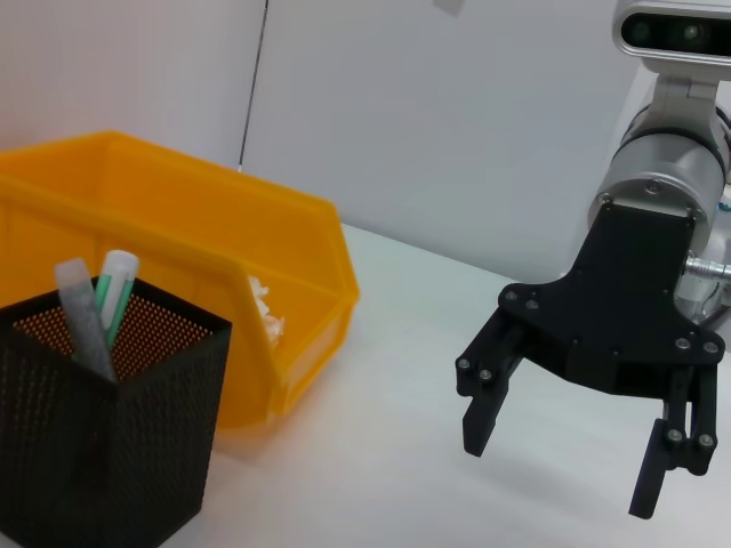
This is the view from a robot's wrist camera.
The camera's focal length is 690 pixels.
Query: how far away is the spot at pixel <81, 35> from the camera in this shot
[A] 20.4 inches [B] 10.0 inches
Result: A
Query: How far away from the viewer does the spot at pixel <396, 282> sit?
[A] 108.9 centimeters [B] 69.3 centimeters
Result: B
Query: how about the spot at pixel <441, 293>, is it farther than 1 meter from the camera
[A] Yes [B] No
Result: B
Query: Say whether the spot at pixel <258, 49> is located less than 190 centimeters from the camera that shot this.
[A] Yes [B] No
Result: A
